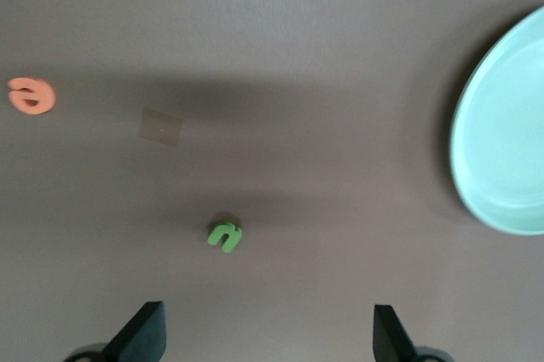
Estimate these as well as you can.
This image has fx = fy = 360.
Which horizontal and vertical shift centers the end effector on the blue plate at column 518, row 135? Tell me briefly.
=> 20.6 centimeters right and 8.3 centimeters up, then it's aligned.
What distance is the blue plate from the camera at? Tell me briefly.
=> Its depth is about 30.6 centimeters.
